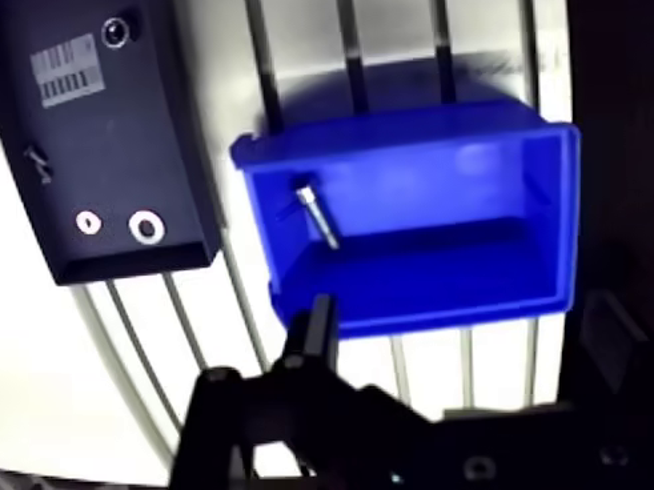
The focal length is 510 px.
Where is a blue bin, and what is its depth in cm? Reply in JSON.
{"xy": [442, 181], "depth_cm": 30.4}
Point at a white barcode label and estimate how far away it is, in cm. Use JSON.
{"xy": [67, 69], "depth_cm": 25.9}
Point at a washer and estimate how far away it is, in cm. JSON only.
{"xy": [144, 216], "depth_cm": 30.3}
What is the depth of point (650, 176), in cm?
129.2
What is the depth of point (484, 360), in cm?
36.8
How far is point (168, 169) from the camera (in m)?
0.293
